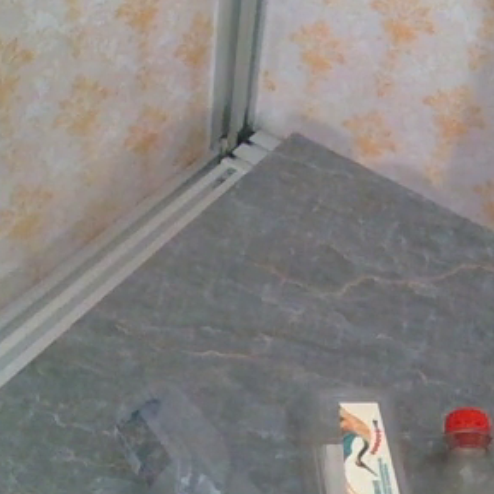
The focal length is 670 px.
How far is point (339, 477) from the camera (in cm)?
39.0
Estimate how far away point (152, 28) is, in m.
0.542
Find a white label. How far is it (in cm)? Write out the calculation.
Position in the image: (368, 458)
Edge pixels: (344, 465), (392, 459)
Span in the image = √((392 - 344)² + (465 - 459)²) = 48 px
Real span ≈ 2.9 cm
Depth = focal length × real span / span in the image = 670 × 2.9 / 48 = 40.5 cm
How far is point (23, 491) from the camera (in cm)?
40.6
